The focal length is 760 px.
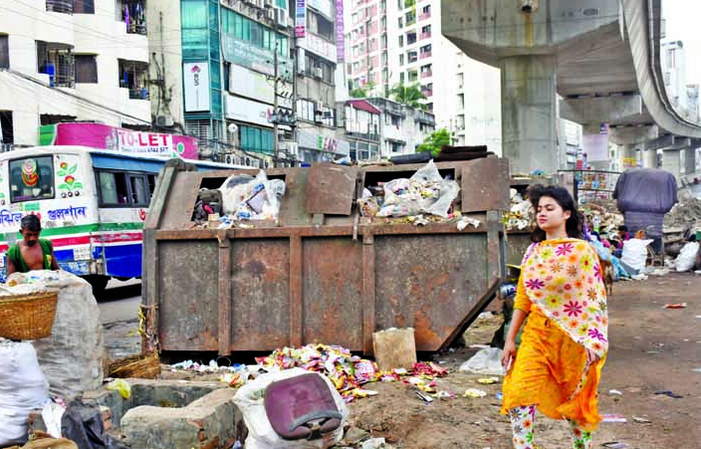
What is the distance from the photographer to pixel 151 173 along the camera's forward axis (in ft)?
52.8

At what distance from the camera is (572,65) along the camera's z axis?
2794 centimetres

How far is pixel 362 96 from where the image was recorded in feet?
237

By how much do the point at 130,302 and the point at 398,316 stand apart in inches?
347

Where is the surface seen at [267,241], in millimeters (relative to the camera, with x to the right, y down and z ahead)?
(-744, 152, 6814)

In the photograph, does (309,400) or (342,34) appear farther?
(342,34)

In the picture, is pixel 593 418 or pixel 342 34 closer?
pixel 593 418

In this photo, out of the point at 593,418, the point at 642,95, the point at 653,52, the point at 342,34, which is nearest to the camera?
the point at 593,418

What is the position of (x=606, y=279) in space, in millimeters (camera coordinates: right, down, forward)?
(2132, 457, 6404)

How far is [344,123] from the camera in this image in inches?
2136

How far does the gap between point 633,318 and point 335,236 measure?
206 inches

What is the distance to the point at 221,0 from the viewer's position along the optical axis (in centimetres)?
3717

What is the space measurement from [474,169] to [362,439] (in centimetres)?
306

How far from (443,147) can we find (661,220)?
431 inches

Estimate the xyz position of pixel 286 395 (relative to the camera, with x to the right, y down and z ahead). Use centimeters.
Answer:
(-39, 104, 460)

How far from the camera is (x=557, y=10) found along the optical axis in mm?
20048

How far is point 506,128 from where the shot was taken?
76.2 feet

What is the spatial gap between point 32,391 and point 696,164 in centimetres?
8141

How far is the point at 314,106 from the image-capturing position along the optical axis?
49.6 meters

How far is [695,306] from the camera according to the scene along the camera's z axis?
1116 centimetres

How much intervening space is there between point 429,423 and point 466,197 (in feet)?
8.05

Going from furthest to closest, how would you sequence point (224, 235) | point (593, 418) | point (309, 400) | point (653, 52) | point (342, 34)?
1. point (342, 34)
2. point (653, 52)
3. point (224, 235)
4. point (309, 400)
5. point (593, 418)

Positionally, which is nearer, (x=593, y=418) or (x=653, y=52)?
(x=593, y=418)
